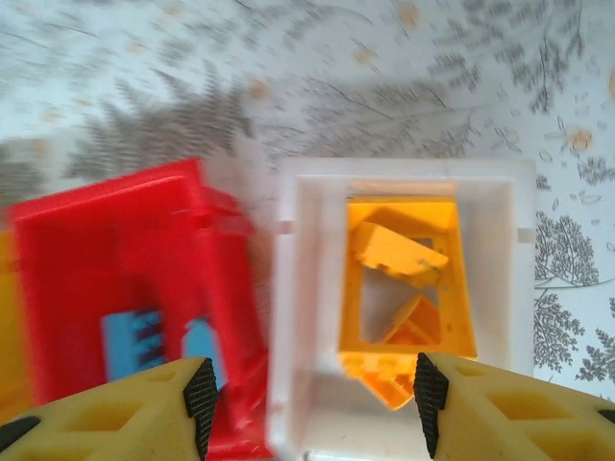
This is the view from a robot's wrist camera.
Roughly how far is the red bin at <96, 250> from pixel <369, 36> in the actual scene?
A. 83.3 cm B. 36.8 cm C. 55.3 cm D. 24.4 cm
D. 24.4 cm
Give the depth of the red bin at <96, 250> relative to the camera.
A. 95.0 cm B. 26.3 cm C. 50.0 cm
B. 26.3 cm
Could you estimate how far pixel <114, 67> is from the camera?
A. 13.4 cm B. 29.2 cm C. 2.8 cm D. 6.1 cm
B. 29.2 cm
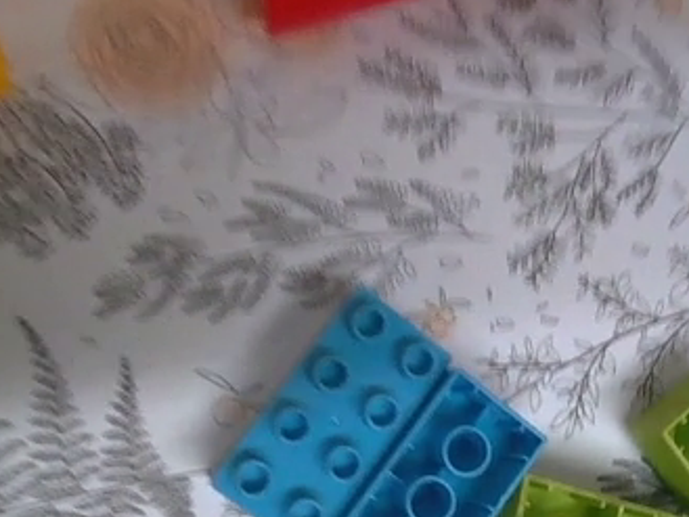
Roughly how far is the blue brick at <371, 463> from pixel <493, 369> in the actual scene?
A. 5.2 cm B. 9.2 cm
A. 5.2 cm
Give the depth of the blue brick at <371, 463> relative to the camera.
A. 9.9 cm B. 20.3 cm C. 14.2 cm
B. 20.3 cm
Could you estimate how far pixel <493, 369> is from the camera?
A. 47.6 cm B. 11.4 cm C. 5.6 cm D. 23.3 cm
D. 23.3 cm
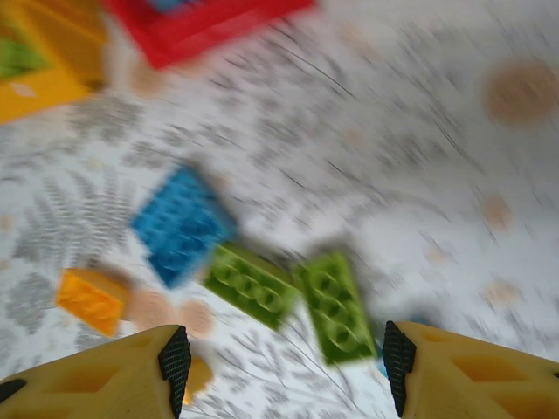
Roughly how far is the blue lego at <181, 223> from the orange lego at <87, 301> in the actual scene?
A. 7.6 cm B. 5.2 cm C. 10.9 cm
C. 10.9 cm
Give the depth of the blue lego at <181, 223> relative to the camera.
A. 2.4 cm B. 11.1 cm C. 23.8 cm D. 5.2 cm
C. 23.8 cm
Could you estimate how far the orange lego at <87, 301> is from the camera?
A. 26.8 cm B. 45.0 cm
A. 26.8 cm
